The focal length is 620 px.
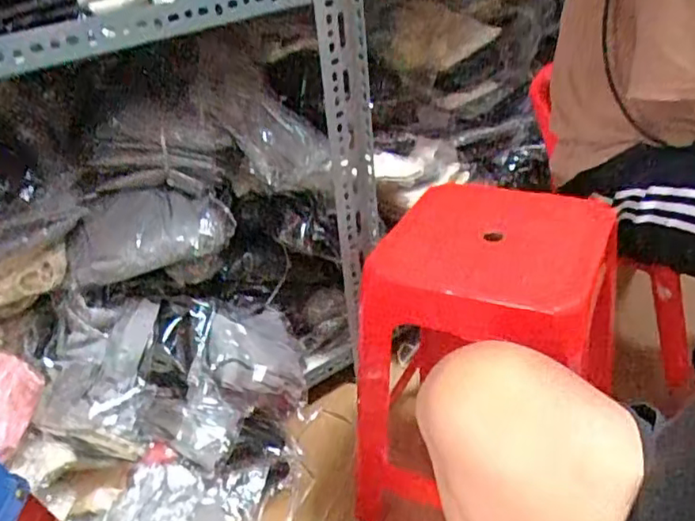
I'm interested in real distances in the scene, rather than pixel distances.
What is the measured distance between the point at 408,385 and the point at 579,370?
0.312 m

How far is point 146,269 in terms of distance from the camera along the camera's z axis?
887 mm

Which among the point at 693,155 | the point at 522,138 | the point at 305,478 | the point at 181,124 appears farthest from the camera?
the point at 522,138

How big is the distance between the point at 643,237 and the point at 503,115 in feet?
1.731

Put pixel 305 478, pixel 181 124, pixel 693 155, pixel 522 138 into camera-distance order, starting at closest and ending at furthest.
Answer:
pixel 693 155 → pixel 181 124 → pixel 305 478 → pixel 522 138

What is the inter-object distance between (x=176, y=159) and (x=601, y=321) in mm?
731

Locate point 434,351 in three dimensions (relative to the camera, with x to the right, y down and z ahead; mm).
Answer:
(147, 155, 1054)

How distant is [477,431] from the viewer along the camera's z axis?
46.5cm

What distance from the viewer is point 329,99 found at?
88.8cm

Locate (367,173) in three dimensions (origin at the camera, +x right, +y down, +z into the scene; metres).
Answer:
(0.031, -0.135, 0.965)

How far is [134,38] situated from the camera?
2.267 feet

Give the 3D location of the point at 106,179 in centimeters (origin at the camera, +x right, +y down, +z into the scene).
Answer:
(-33.9, -11.4, 87.2)

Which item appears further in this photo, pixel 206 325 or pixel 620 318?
pixel 620 318

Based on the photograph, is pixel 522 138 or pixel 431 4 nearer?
pixel 431 4

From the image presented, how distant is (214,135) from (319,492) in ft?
1.900

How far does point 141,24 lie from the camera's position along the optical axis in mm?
688

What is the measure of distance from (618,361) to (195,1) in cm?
89.7

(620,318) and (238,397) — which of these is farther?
(620,318)

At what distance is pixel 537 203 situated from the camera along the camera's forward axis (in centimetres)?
89.0

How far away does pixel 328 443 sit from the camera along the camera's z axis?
1.069 meters

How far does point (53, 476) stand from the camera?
0.787 metres

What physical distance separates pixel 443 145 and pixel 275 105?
37.9cm

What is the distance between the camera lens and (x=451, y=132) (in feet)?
4.051
